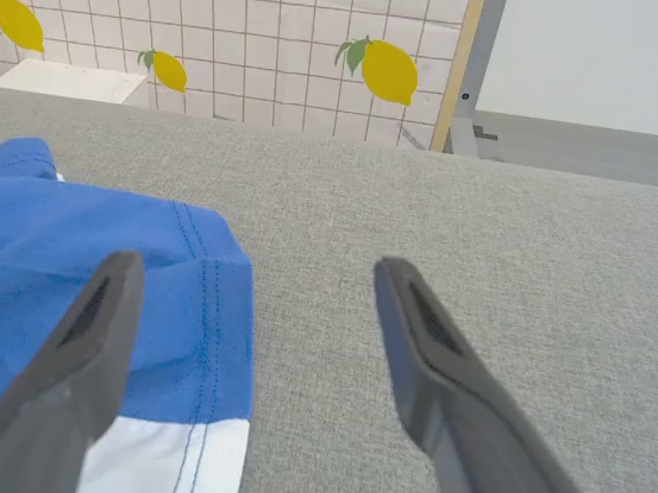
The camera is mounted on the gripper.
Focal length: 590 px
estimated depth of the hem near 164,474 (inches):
6.9
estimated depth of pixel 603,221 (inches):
13.5
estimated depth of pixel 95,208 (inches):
8.3
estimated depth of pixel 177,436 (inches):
7.4
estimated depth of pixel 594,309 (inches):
10.9
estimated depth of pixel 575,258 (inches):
12.1
